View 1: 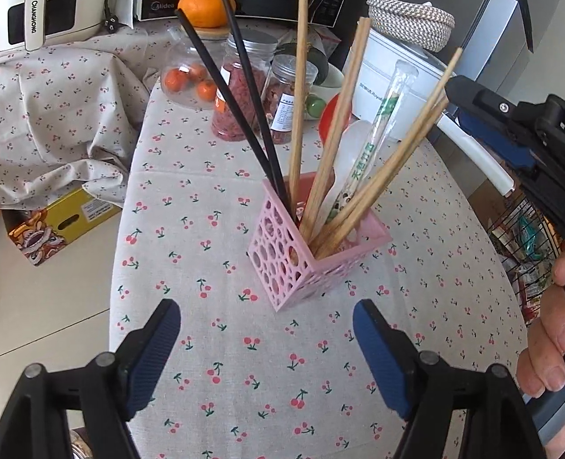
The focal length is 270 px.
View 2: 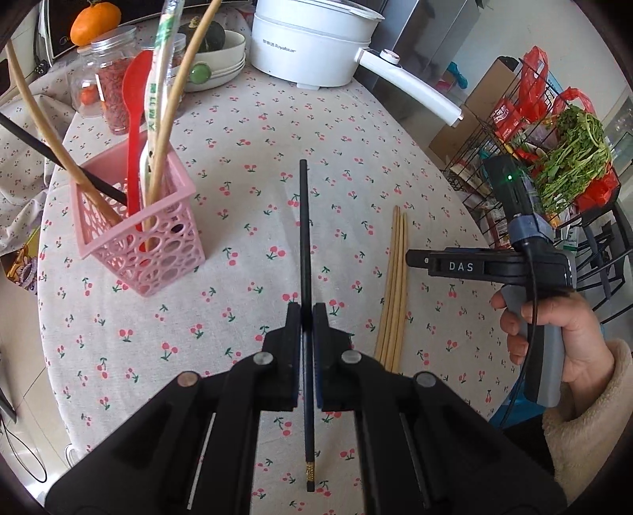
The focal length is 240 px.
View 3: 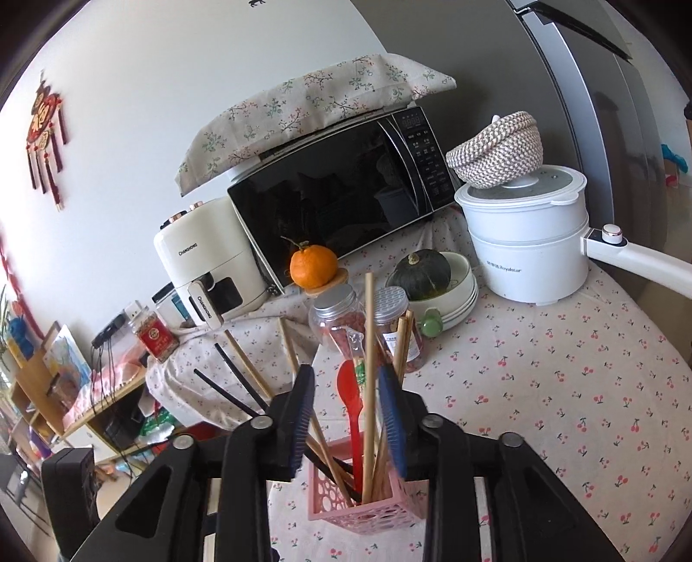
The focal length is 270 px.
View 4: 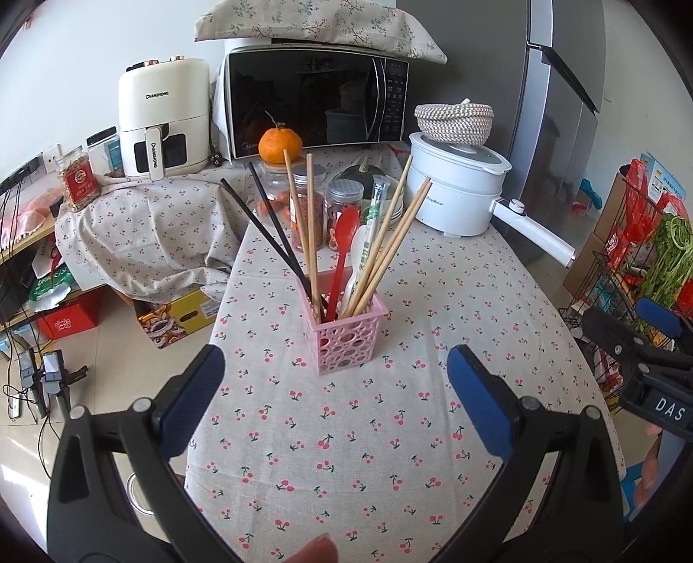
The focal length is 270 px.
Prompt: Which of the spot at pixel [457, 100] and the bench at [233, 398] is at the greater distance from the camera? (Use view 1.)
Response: The bench at [233, 398]

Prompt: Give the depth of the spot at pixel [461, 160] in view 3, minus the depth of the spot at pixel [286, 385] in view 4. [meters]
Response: 0.044 meters

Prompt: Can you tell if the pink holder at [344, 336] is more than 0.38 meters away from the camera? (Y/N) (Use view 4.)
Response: N

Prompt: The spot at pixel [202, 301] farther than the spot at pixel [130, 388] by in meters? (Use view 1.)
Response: 0.169 meters

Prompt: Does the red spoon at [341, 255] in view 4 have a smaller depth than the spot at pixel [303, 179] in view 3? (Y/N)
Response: Y

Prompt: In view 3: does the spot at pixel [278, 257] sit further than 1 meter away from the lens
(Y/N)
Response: N

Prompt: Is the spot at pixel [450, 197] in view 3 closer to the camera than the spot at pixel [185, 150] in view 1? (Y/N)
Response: N

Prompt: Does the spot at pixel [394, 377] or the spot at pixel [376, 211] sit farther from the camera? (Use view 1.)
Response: The spot at pixel [376, 211]

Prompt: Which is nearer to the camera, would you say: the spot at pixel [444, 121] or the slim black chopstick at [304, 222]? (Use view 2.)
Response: The slim black chopstick at [304, 222]

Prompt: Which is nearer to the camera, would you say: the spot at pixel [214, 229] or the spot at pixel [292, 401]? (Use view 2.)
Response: The spot at pixel [292, 401]

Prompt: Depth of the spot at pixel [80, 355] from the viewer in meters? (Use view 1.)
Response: 0.387 meters

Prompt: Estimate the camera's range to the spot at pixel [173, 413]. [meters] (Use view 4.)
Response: 0.064 meters

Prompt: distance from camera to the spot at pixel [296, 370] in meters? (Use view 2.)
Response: 0.076 meters

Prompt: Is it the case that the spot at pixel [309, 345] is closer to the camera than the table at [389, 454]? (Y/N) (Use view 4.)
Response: N

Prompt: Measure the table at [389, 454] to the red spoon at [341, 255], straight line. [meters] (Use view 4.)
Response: 0.225 meters

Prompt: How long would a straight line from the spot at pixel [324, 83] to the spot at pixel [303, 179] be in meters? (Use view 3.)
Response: 0.207 meters

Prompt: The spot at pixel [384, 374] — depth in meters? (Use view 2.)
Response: 0.068 meters

